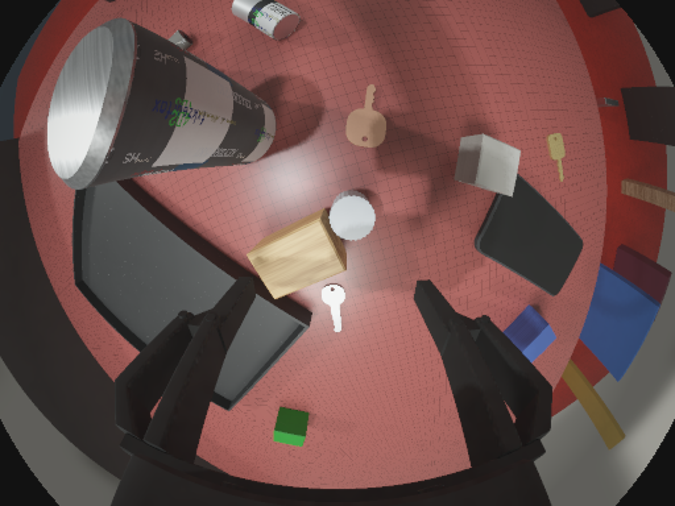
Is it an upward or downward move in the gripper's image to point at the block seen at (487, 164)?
Up.
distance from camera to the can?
About 3.9 centimetres.
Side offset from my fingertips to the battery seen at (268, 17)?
Left 4.4 centimetres.
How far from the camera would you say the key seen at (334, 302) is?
About 19.3 centimetres.
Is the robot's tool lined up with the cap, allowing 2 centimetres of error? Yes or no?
No.
